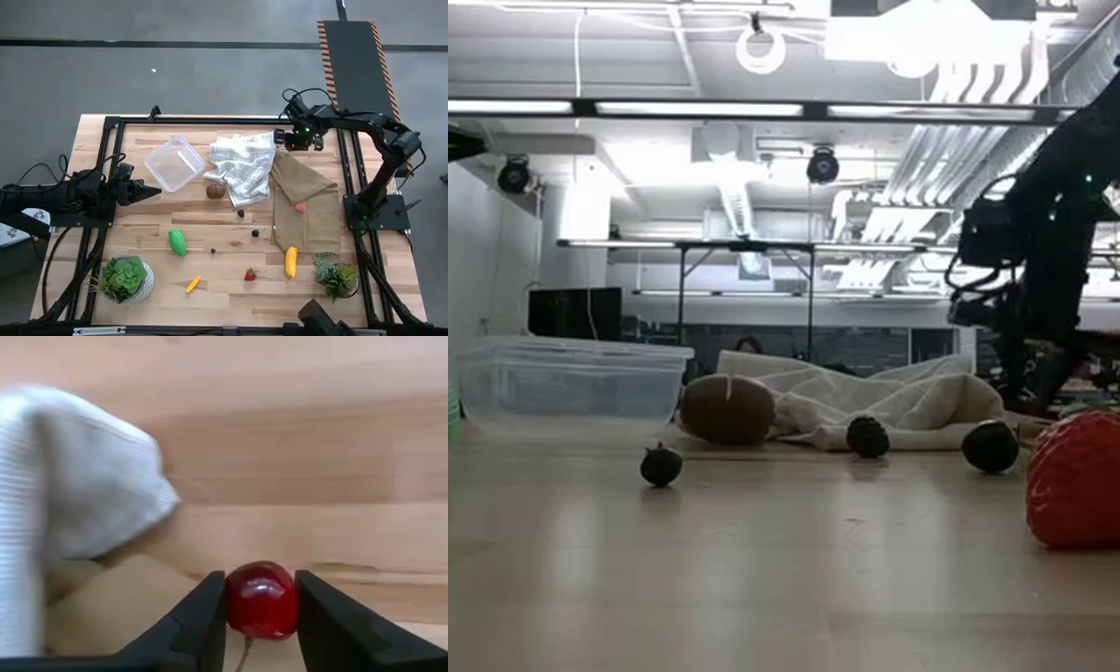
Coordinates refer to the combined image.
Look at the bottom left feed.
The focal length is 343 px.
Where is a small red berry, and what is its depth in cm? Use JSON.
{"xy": [259, 598], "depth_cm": 9.6}
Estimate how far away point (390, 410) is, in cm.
10.9
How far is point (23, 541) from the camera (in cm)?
8.9
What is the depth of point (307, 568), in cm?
12.3
